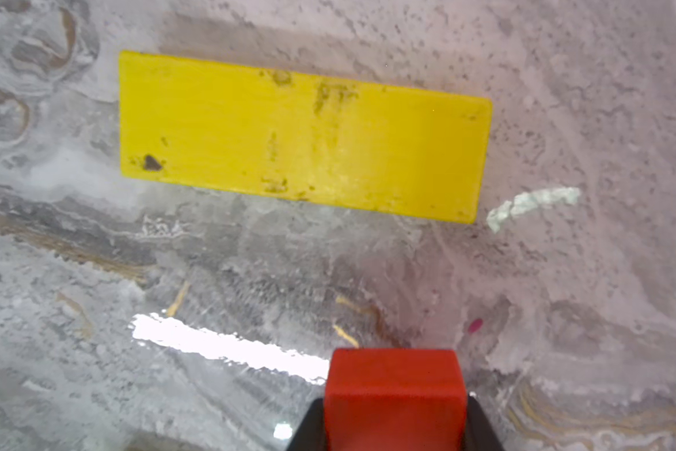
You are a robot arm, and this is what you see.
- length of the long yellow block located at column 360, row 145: 8.8 cm
